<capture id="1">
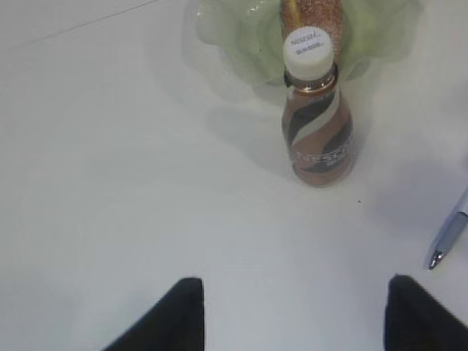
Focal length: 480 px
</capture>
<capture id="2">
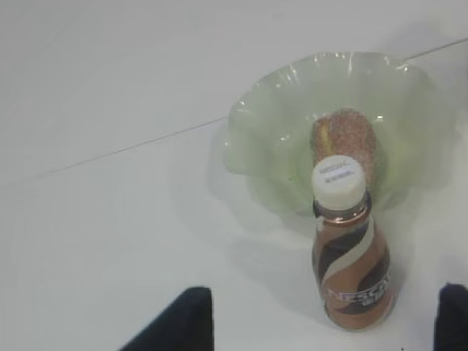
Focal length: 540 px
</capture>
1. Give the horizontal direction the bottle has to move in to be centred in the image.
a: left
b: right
a
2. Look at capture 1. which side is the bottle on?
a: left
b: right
b
